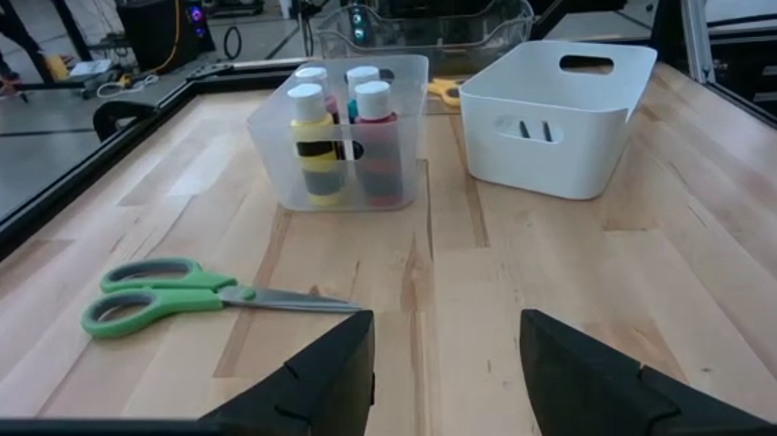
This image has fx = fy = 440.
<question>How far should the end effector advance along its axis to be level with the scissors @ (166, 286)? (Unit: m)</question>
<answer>Looks like 0.186 m.</answer>
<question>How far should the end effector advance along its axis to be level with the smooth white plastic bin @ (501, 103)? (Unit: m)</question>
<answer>Looks like 0.275 m.</answer>
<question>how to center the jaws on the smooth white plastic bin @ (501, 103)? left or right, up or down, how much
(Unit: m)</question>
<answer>Adjust 0.062 m to the right and 0.044 m up.</answer>
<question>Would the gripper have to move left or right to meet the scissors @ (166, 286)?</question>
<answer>From what I can see, left.</answer>
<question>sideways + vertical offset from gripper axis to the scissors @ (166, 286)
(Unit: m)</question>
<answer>The alignment correction needed for the scissors @ (166, 286) in the gripper's own frame is 0.182 m to the left and 0.076 m down.</answer>
